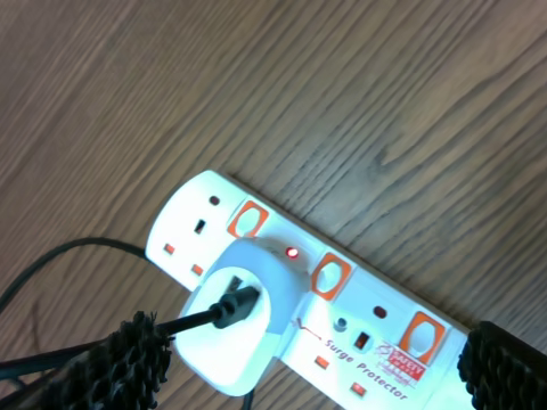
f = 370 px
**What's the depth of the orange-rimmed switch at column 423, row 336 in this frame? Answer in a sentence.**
In this image, the depth of the orange-rimmed switch at column 423, row 336 is roughly 18 centimeters.

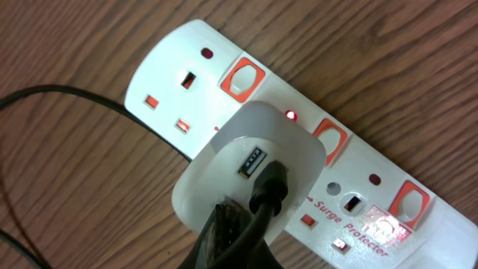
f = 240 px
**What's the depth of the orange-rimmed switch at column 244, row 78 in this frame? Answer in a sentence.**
In this image, the depth of the orange-rimmed switch at column 244, row 78 is roughly 13 centimeters.

